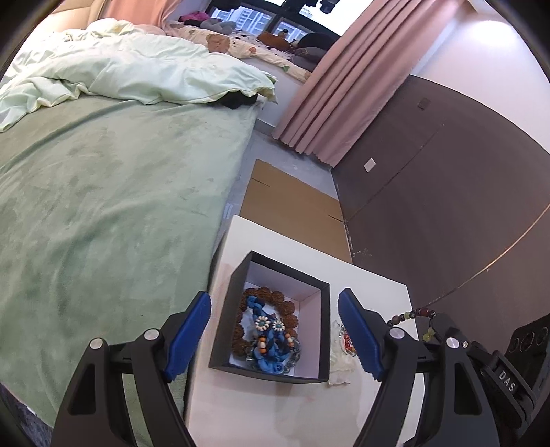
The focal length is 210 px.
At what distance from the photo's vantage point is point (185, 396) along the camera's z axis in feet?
0.510

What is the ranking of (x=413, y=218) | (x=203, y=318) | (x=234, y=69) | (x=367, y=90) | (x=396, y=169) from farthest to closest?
(x=367, y=90) → (x=396, y=169) → (x=413, y=218) → (x=234, y=69) → (x=203, y=318)

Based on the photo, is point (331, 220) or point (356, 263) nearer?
point (356, 263)

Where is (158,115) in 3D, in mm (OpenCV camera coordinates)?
(-269, -279, 380)

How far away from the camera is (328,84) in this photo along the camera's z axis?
1.175 m

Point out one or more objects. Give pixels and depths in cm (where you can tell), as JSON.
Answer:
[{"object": "blue knotted bracelet", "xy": [271, 347]}, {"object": "brown bead bracelet", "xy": [280, 298]}, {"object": "dark wall panel", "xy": [446, 189], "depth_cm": 71.2}, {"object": "white table", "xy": [261, 412], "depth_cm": 16.5}, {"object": "crumpled white tissue", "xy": [339, 364], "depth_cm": 24.1}, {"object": "green bed", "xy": [103, 206], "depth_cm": 20.4}]

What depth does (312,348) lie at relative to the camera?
0.210 meters

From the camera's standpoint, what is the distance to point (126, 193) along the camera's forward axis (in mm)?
236

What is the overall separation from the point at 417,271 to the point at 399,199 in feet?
1.391

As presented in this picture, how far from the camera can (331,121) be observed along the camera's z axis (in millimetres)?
1395

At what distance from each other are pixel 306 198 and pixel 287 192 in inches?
5.46

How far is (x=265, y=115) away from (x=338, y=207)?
3.096 feet

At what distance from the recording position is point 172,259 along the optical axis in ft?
0.753

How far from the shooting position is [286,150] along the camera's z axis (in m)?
1.656

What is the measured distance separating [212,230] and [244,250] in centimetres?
5.4

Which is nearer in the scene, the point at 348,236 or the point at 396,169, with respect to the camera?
the point at 396,169

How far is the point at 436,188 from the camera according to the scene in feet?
2.533

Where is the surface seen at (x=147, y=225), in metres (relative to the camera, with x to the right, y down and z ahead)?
(-0.160, -0.012, 0.232)
